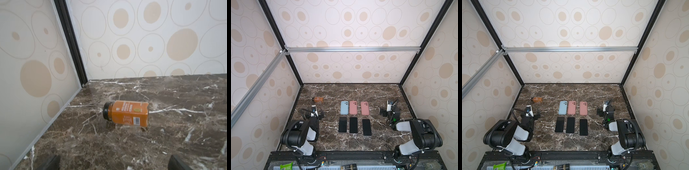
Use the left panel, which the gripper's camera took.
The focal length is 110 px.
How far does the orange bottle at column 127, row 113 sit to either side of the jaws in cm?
right by 3.4
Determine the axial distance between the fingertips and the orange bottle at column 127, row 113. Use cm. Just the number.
14.2
